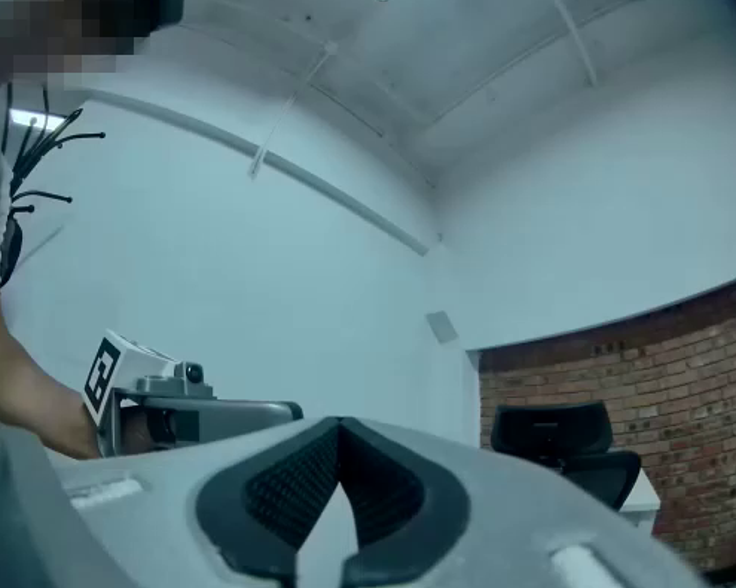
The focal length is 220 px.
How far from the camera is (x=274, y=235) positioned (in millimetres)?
986

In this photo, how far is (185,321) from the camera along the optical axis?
0.647 meters

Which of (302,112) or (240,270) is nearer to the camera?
(240,270)

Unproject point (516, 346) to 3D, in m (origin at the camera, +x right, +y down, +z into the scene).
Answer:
(1.003, 0.343, 1.364)

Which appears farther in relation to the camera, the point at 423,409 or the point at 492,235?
the point at 492,235

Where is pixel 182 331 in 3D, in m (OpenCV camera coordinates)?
(-0.654, 0.132, 0.631)

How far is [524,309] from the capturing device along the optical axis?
1.289 meters

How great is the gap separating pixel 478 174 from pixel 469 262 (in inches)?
34.74

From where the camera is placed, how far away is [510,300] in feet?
4.485

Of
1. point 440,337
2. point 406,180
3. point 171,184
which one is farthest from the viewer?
point 406,180

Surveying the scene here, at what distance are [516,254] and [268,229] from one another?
155.5cm

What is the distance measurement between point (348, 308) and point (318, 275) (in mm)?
230

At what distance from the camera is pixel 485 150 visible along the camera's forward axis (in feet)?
6.057

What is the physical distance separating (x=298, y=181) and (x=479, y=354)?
1666 millimetres

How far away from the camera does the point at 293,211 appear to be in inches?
43.19

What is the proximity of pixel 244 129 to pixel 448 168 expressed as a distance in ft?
6.440

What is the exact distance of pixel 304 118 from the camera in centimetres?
129.1

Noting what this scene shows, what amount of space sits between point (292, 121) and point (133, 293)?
136.0 centimetres

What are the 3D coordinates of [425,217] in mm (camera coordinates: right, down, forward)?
(513, -669, 1911)

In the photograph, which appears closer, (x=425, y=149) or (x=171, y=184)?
(x=171, y=184)

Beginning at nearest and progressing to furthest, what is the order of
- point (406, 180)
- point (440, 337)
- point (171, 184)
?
point (171, 184) → point (440, 337) → point (406, 180)

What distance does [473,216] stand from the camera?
1.773m

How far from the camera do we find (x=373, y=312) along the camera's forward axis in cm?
126.6
